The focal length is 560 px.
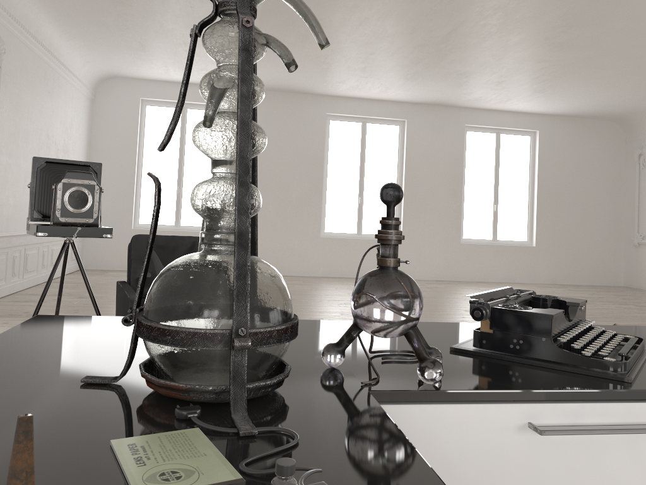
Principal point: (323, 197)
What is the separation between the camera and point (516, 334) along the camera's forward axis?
41.3 inches

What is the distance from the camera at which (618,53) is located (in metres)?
8.23

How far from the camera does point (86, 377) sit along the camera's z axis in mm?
785

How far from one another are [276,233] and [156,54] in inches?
167

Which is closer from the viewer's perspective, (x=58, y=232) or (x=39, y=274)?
(x=58, y=232)

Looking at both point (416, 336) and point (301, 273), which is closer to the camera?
point (416, 336)

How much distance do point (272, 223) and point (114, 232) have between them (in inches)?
123

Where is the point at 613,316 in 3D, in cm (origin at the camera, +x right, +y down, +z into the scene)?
(410, 168, 788)

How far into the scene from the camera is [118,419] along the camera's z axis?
648 millimetres

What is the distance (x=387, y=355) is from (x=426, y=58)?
8388 millimetres

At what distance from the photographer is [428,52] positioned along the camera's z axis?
8597 millimetres

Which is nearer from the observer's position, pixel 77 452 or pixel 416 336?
pixel 77 452

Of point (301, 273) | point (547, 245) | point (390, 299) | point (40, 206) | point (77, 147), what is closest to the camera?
point (390, 299)

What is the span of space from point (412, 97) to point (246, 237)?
11.3 m

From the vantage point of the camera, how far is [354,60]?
922 cm

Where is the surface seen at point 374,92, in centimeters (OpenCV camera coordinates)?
(105, -214, 1135)

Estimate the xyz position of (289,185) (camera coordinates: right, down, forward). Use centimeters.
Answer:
(-70, -26, 1164)

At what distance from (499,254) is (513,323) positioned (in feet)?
39.1

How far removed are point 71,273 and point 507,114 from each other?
9.58m

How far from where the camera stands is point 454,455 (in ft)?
2.72

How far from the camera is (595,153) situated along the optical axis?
12.9 m

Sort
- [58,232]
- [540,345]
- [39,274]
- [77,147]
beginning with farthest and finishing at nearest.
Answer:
[77,147] > [39,274] > [58,232] > [540,345]

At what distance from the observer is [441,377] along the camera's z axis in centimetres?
85
